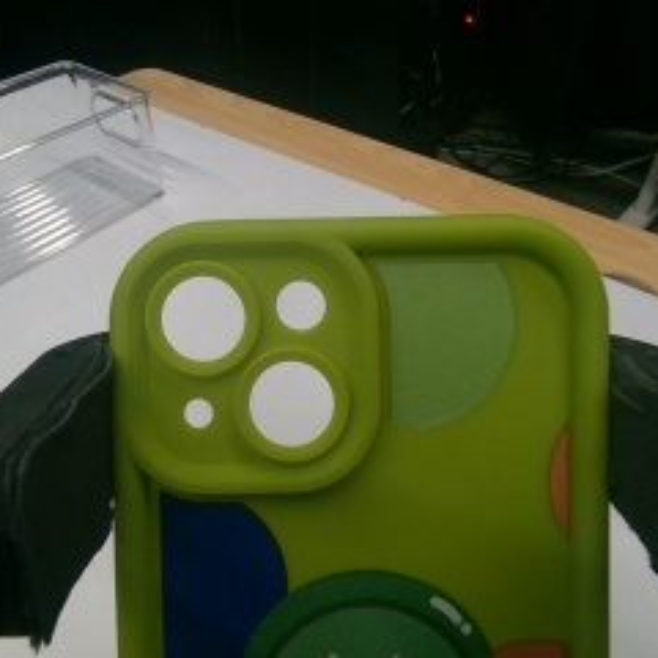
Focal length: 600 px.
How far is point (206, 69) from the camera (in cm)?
144.7
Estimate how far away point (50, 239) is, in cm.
39.0
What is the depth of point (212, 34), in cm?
141.0
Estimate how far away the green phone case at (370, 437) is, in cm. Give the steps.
Actual span ≈ 6.7 cm
Edges: (119, 437), (604, 437)
Span in the image = 604 − 119 = 485 px
Distance = focal length × actual span ÷ span in the image = 600 × 6.7 ÷ 485 = 8.3 cm
